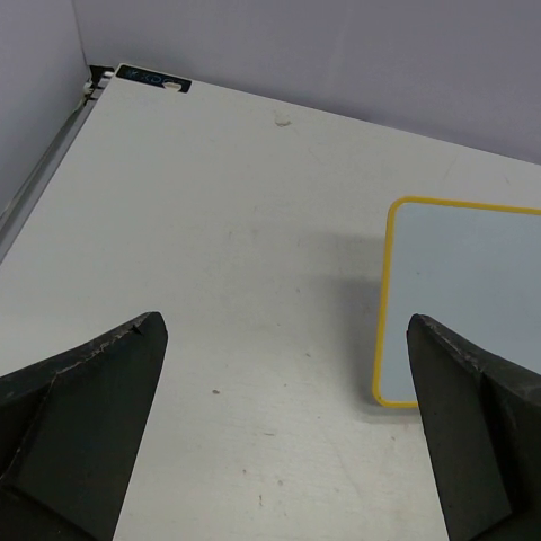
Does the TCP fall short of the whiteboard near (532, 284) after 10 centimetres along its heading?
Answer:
Yes
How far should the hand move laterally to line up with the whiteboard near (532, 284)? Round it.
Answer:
Right 25 centimetres
